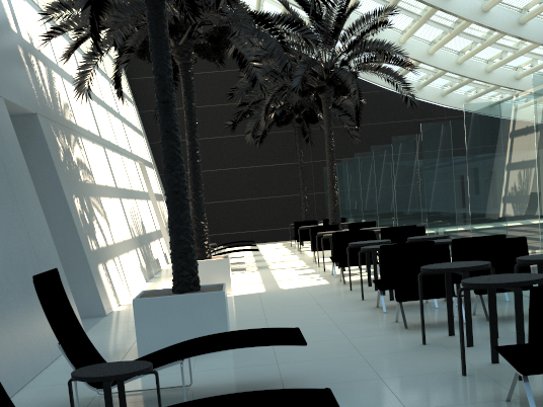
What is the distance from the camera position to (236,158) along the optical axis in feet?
114

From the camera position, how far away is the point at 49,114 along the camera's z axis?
14.8 m

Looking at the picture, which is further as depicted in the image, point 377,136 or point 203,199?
point 377,136

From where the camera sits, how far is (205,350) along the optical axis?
6795 mm

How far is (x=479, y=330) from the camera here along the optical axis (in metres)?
9.31

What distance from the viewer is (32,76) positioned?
47.7 feet

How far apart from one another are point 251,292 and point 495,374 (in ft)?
29.0

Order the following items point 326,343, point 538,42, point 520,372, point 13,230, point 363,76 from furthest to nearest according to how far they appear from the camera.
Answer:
point 363,76 > point 538,42 > point 13,230 > point 326,343 > point 520,372

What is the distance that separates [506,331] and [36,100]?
8.45m

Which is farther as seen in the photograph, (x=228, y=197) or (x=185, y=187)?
(x=228, y=197)

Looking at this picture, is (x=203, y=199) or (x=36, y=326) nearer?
(x=36, y=326)

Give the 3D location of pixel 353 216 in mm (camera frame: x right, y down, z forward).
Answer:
(2443, 400, 26619)

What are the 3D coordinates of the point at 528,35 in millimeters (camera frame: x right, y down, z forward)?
(6279, -4046, 22298)

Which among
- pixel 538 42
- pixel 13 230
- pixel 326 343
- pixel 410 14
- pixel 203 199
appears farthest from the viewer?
pixel 410 14

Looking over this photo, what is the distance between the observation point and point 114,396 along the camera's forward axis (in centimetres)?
751

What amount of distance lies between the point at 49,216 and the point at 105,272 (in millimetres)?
1728

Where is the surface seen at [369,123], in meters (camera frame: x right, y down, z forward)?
(3.79, -3.06, 34.88)

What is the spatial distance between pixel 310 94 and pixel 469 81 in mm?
8704

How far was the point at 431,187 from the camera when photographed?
15.3m

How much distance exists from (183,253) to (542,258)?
3.87 m

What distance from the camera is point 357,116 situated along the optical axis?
25.0 metres

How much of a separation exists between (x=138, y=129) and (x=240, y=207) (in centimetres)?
530

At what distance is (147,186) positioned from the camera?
29570 mm
